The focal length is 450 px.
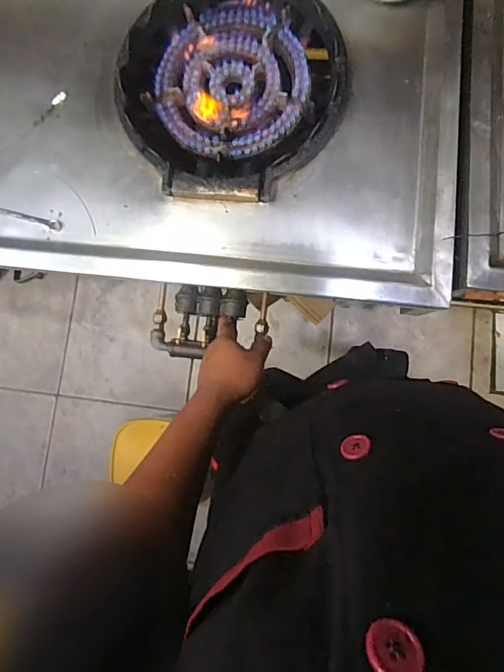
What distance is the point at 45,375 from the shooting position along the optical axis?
58.80 inches

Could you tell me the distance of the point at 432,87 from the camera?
0.58m

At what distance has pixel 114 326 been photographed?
1471mm

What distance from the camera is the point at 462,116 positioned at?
1.872 ft

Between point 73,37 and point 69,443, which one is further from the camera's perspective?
point 69,443

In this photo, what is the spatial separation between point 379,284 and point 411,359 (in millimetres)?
857

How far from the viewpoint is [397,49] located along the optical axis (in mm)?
593

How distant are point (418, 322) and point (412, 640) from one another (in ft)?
4.22

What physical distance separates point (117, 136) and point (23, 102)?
0.16 m

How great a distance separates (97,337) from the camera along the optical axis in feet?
4.85

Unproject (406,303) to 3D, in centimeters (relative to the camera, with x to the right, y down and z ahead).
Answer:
(20.0, -4.7, 58.0)

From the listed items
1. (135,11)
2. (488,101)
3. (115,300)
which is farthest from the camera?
(115,300)

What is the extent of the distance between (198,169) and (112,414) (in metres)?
1.01

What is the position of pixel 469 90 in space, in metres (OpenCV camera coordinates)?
(0.299, -0.338, 0.566)

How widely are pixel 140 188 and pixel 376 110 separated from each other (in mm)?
362

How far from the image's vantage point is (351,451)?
0.29 m

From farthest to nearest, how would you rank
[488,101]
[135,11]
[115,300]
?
1. [115,300]
2. [135,11]
3. [488,101]

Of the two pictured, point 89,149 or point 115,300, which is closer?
point 89,149

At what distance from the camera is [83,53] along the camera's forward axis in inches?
25.32

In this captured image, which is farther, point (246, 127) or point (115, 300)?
point (115, 300)

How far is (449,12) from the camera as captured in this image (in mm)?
573

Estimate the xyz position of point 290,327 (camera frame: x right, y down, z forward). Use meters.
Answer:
(0.121, -0.041, 1.405)

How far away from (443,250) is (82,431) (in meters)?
1.25
